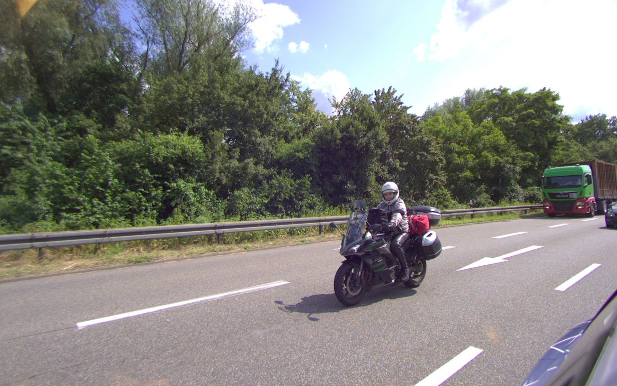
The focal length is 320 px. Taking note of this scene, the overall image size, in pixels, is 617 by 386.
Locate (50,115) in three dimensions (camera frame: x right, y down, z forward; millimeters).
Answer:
(-14280, -3985, 17936)

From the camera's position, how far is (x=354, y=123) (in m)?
17.0

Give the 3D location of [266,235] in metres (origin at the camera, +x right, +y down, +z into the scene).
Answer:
(-1.31, 1.55, 11.18)

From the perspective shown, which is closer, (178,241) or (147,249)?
(147,249)

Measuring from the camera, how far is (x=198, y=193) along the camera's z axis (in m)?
12.9

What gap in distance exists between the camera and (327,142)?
16.2 metres

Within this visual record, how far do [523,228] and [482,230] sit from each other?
6.24ft

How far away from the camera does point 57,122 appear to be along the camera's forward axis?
18.0 metres

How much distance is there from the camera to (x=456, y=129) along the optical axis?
29.0 m

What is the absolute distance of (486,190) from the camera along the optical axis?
30846 millimetres

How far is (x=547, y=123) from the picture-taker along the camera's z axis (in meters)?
37.7

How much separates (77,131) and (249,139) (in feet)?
35.6

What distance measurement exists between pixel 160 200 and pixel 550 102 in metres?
42.2

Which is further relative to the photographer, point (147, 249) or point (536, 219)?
point (536, 219)

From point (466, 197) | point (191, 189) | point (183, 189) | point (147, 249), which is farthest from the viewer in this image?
point (466, 197)

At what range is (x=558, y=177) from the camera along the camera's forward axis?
2318 centimetres

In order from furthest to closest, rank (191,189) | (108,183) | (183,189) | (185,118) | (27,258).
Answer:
(185,118)
(191,189)
(183,189)
(108,183)
(27,258)

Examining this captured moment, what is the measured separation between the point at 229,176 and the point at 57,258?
9078 millimetres

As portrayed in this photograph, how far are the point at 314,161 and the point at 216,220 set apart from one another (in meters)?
6.51

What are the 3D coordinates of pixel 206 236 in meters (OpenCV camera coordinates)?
(-3.06, 1.41, 9.96)

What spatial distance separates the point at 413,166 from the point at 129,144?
17.8 m

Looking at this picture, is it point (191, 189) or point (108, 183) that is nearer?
point (108, 183)

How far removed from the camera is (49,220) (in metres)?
8.20
